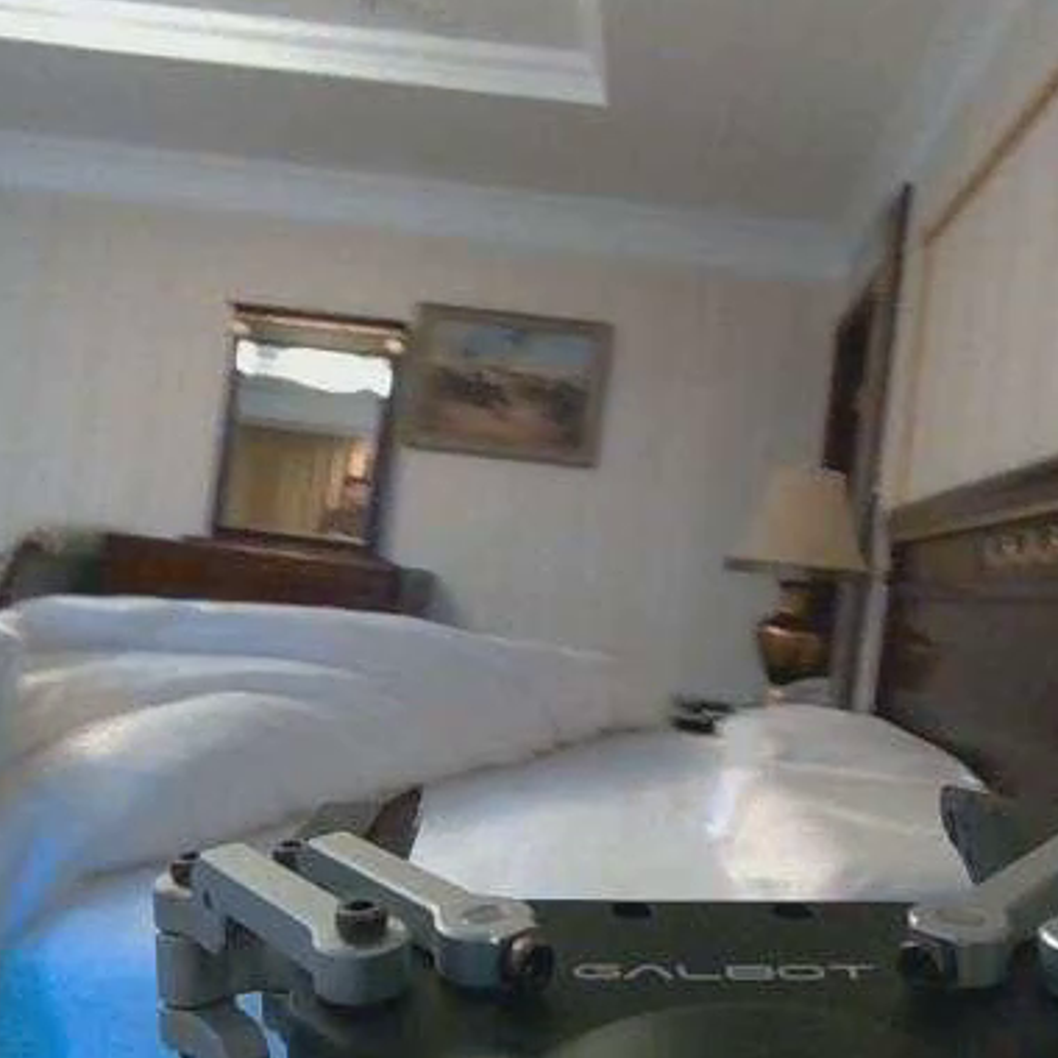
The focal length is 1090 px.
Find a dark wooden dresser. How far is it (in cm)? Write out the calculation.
Location: (179, 569)
Edge pixels: (100, 562), (398, 581)
Apparent size = √((398 − 100)² + (581 − 562)²) = 299 px
True size ≈ 109.9 cm
Distance = focal length × true size ÷ apparent size = 1090 × 109.9 ÷ 299 = 400.6 cm
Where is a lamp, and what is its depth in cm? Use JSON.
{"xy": [803, 535], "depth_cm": 304.1}
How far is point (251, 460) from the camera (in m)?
4.425
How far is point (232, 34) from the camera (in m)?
3.520
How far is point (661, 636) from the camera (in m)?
4.422
